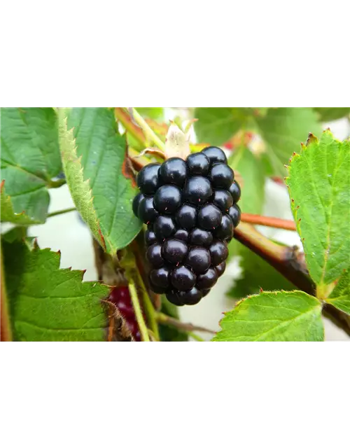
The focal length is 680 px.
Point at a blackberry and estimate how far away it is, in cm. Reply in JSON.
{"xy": [188, 223], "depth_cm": 13.5}
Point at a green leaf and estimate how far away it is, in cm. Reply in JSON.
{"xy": [106, 173], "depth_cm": 15.5}
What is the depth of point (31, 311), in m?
0.14
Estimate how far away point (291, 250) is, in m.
0.15
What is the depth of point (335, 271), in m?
0.14
